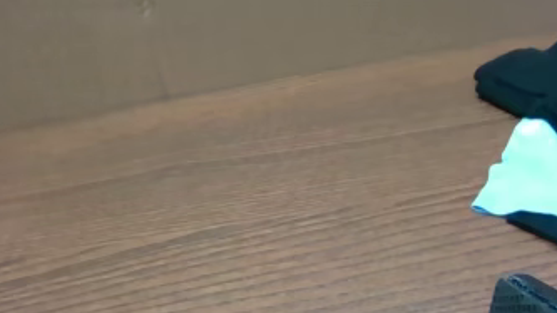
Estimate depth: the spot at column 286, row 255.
That's 37.7 cm.
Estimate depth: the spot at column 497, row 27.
That's 61.2 cm.
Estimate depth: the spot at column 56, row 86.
That's 61.3 cm.
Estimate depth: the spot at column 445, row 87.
That's 53.9 cm.
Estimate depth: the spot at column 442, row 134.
That's 47.0 cm.
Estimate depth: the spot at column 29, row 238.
That's 44.3 cm.
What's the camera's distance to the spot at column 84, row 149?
I'd estimate 55.9 cm.
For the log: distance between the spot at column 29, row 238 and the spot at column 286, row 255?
I'd say 22.2 cm.
